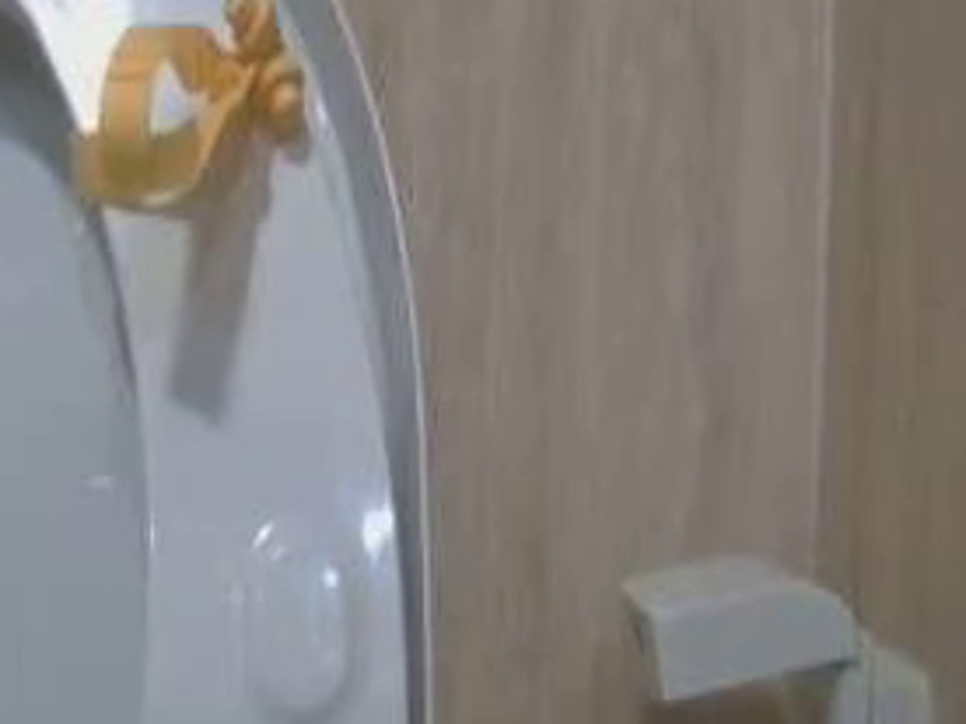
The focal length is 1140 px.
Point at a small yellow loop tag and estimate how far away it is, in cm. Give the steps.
Pixel: (131, 166)
Edge pixels: (73, 148), (293, 56)
Size in the image = sqrt((293 - 73)^2 + (148 - 56)^2) = 238 px
Actual size: about 7.5 cm
Depth = focal length * actual size / size in the image = 1140 * 7.5 / 238 = 35.9 cm
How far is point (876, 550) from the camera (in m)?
0.71
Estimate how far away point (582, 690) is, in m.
0.67
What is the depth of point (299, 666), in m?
0.34
